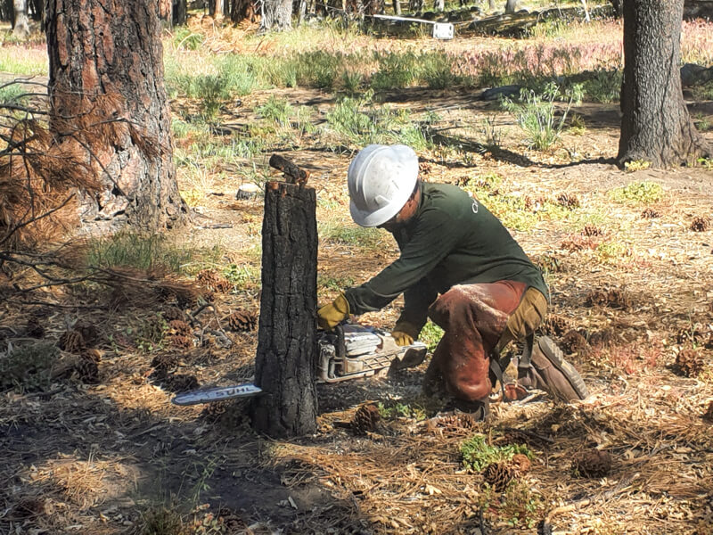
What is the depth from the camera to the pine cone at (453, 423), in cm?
360.2
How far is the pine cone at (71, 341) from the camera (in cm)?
434.0
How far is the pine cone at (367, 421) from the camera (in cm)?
359.4
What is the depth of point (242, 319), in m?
4.734
